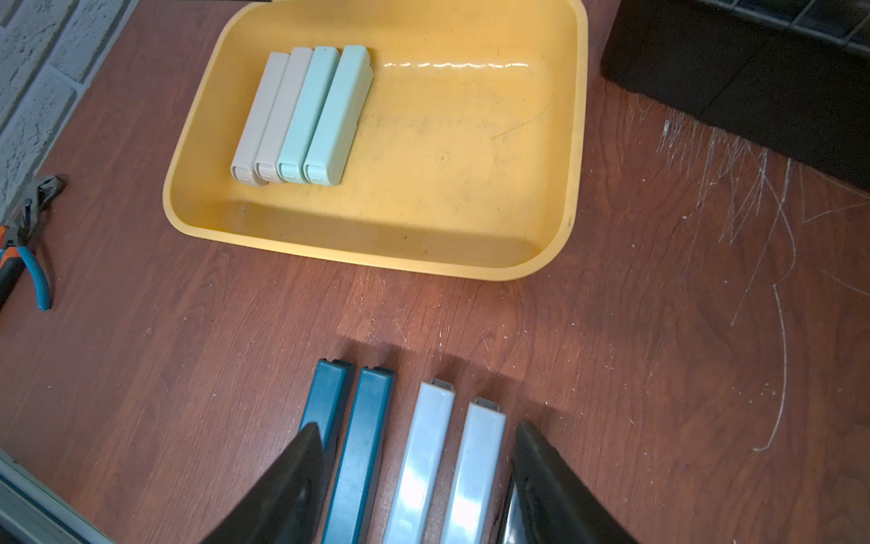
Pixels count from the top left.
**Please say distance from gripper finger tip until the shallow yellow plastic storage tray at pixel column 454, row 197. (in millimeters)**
234 mm

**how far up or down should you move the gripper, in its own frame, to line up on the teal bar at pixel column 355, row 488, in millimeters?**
down: 150 mm

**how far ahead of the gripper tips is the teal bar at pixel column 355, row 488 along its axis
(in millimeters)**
72 mm

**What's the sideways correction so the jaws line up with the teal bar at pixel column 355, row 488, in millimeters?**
left: 52 mm

